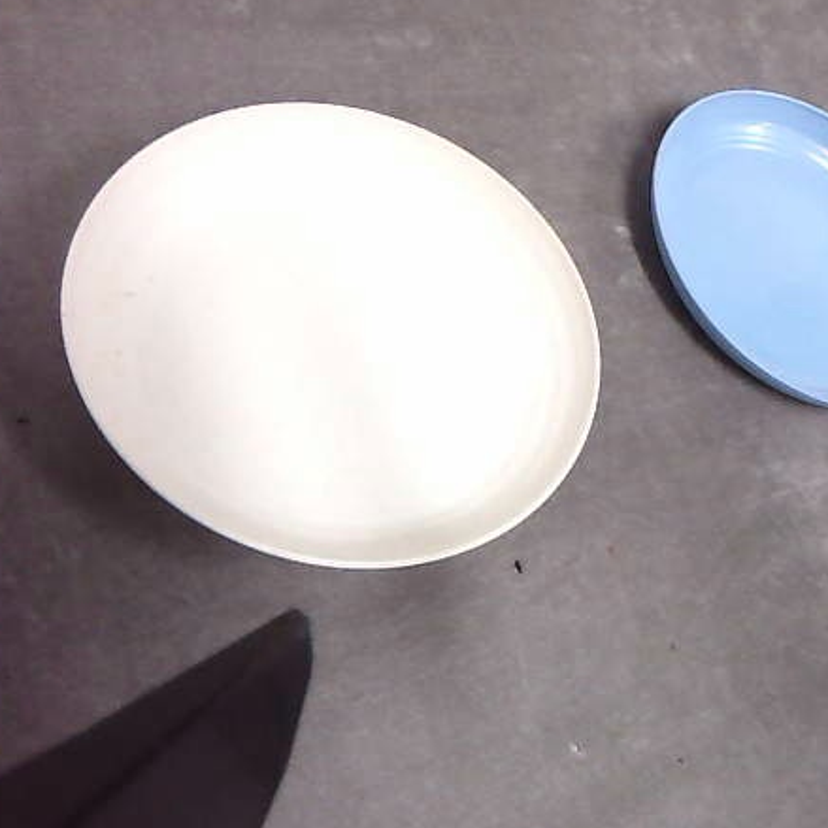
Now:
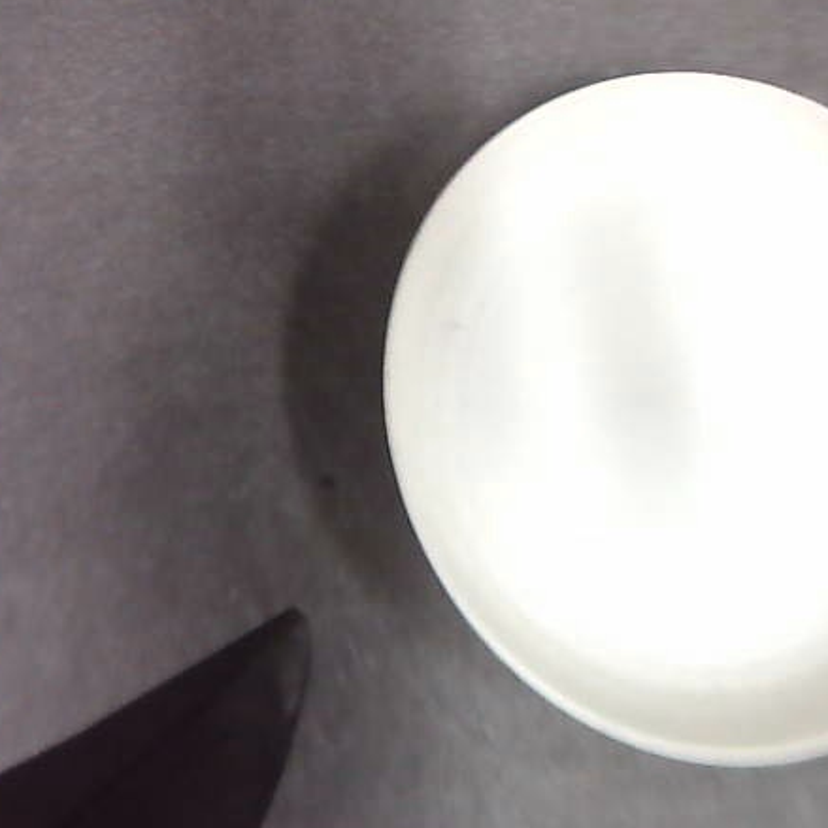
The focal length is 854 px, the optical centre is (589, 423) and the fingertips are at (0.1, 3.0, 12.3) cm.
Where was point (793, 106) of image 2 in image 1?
[404, 132]
